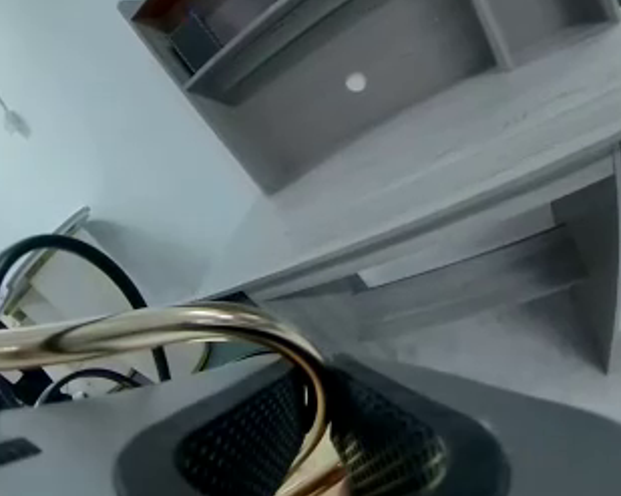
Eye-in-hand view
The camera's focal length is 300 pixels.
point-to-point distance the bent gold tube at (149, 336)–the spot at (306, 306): 60.4 centimeters.
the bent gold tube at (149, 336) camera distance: 8.7 centimeters.
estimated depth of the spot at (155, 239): 124.5 centimeters.
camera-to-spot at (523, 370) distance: 69.9 centimeters.
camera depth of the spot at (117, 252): 139.3 centimeters.
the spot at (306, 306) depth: 68.1 centimeters.
